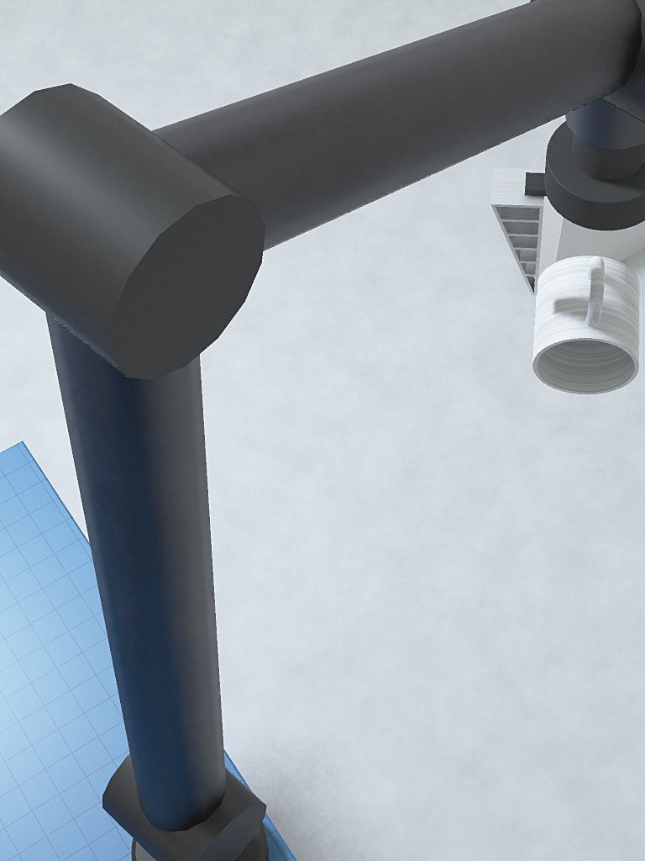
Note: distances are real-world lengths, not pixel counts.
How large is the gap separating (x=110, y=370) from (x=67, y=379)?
0.029 m

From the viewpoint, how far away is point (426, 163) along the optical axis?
2.138 ft

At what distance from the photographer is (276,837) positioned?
1138 mm

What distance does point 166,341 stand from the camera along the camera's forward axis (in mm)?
539

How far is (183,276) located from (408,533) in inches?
58.80

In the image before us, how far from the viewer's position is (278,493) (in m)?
2.033

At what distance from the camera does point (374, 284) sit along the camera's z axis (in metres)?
2.238

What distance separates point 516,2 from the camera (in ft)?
8.501

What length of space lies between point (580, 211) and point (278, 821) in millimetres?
1094

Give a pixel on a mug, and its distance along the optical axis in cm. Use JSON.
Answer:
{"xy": [587, 314], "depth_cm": 102.9}

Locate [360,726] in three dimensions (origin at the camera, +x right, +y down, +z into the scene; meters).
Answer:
(0.050, 0.390, 1.835)

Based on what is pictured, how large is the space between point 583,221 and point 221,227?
0.453 metres

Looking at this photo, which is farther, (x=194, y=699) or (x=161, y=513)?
(x=194, y=699)

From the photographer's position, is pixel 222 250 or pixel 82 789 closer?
pixel 222 250

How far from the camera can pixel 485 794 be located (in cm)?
178.1

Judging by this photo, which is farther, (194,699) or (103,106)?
(194,699)

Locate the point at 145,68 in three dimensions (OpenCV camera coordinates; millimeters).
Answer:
(-320, -655, 2525)

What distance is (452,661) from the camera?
6.172ft
